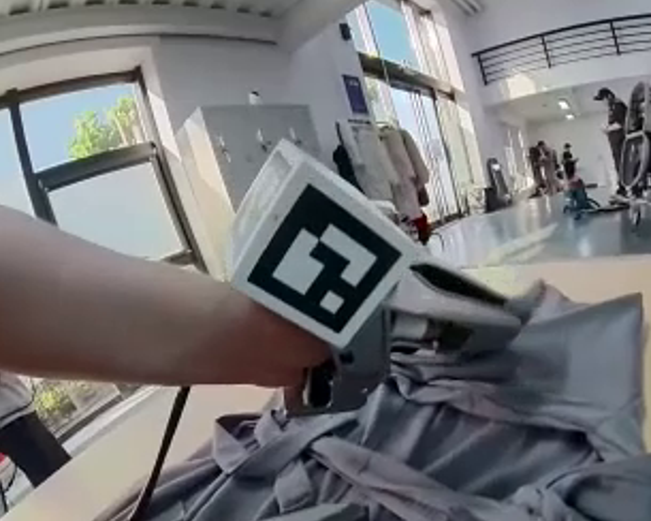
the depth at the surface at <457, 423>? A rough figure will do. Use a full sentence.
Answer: From where the picture was taken, the surface at <457, 423> is about 22 cm away.
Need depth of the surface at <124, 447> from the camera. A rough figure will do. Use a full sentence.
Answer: Relative to the camera, the surface at <124, 447> sits at a depth of 43 cm.
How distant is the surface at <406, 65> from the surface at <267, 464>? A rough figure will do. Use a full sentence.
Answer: The surface at <267, 464> and the surface at <406, 65> sit about 614 cm from each other.
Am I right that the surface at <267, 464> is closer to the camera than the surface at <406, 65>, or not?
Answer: yes
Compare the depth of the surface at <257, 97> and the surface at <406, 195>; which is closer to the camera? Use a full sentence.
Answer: Checking the surface at <257, 97> against the surface at <406, 195>, the one with less depth is the surface at <257, 97>.
